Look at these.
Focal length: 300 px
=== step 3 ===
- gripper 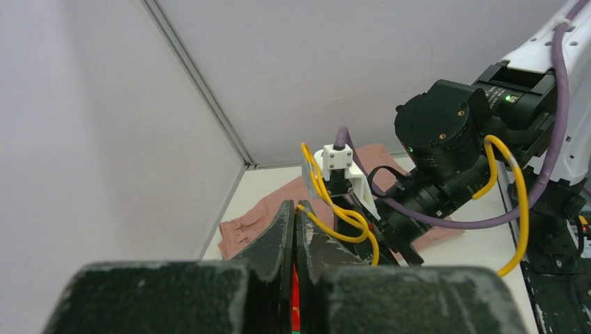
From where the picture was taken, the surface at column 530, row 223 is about 52.9 cm away.
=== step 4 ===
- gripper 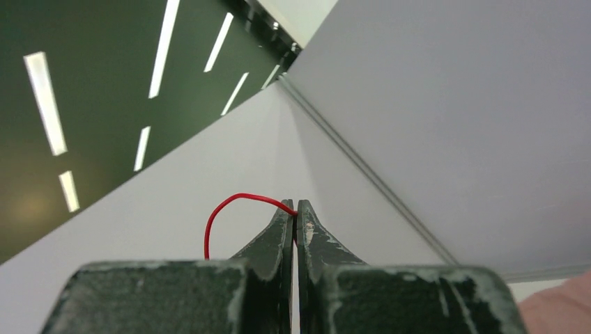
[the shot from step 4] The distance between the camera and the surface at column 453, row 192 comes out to 90.3 cm.
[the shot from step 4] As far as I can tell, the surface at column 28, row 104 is 154.5 cm from the camera.
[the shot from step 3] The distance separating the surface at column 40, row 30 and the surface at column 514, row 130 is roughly 72.3 cm.
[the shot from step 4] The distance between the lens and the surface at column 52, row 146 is 186.0 cm.
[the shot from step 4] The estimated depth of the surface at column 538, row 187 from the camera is 75.8 cm.
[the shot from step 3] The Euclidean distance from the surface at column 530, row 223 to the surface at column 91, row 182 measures 81.5 cm.
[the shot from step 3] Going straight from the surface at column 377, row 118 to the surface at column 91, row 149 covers 67.8 cm.
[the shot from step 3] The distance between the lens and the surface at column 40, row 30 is 52.1 cm.
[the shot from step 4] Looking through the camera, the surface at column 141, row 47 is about 190.3 cm away.
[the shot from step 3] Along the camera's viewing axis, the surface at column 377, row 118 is 83.2 cm out.
